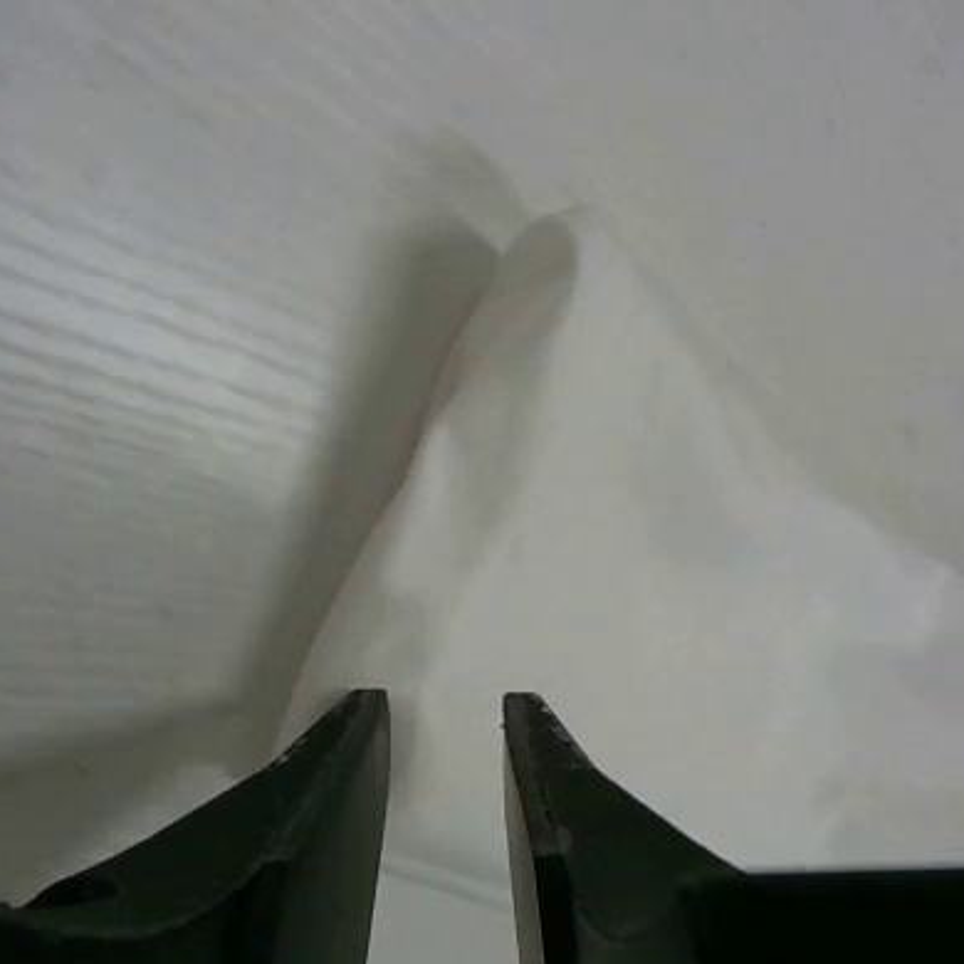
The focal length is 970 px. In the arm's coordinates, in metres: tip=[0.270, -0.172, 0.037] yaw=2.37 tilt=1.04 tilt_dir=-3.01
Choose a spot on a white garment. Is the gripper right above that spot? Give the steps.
White garment: pixel (601, 542)
Going straight down, the gripper lands at: (356, 693)
Offset right in the picture ~ 0.063 m
Offset up in the picture ~ 0.022 m
Picture right, in the arm's axes = (cos(yaw), sin(yaw)) = (cos(2.37), sin(2.37)) = (-0.717, 0.697)
Picture up, in the arm's axes = (-sin(yaw), cos(yaw)) = (-0.697, -0.717)
Move = offset right * picture right + offset up * picture up = 0.063 * (-0.717, 0.697) + 0.022 * (-0.697, -0.717) = (-0.061, 0.028) m
Target = tip + move = (0.270, -0.172) + (-0.061, 0.028) = (0.209, -0.144) m
Distance to move = sqrt((-0.061)**2 + 0.028**2) = 0.067 m
Lined up (within 0.02 m)? 0.067 >= 0.02, so no
